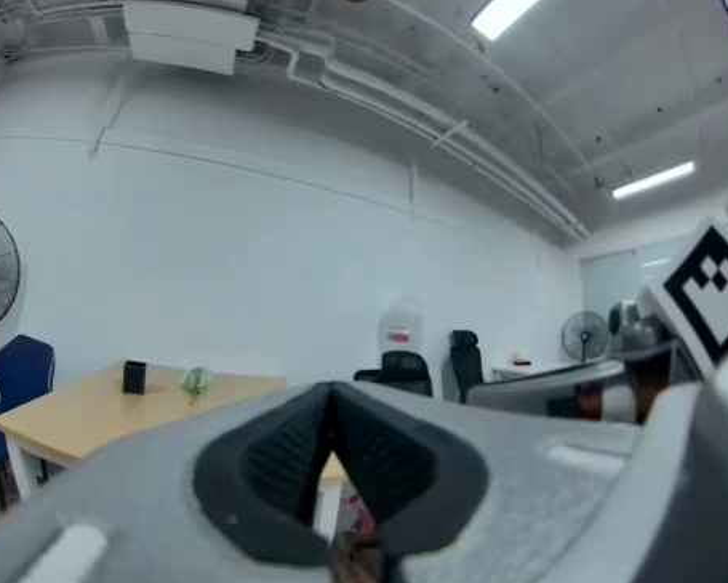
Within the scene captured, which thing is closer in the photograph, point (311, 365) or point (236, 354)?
point (236, 354)

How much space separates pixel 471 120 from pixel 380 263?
2.333m

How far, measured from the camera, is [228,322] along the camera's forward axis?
4.353 ft

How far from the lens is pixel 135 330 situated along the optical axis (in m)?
1.031

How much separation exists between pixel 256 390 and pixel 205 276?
0.745 metres

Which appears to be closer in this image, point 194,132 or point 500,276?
point 194,132

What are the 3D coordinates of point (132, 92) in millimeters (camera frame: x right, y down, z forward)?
(-1749, -1533, 948)

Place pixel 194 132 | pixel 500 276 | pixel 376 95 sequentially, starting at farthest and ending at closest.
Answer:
pixel 500 276 > pixel 376 95 > pixel 194 132

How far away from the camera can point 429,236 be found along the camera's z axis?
7.321 ft

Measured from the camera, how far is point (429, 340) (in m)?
2.130

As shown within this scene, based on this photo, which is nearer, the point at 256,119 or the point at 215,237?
the point at 215,237

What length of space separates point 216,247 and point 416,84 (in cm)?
246.8

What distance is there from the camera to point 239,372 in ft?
4.409

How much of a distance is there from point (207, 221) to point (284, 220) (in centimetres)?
51.9

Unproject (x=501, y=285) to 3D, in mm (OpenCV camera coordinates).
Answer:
(1665, -41, 2806)

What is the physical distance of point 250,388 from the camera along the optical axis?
1.173 m

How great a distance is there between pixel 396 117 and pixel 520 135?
2.358 m

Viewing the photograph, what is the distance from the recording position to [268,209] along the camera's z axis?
1488mm

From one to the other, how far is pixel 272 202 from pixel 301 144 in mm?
588

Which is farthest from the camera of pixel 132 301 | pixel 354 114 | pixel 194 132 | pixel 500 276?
pixel 500 276

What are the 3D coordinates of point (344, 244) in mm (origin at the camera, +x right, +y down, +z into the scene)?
(-139, -353, 1771)

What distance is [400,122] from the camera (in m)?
1.722

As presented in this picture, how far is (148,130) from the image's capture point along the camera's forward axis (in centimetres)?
105.4
